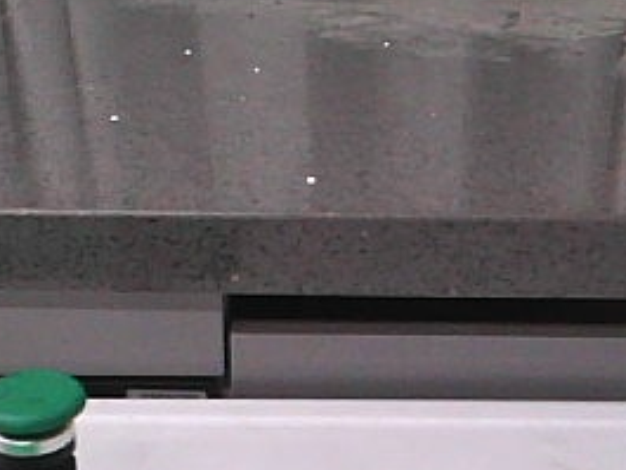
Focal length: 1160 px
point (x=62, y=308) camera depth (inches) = 21.8
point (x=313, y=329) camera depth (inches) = 22.0
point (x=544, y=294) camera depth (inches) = 21.0
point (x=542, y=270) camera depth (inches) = 20.9
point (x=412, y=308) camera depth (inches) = 22.2
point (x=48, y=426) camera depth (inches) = 15.5
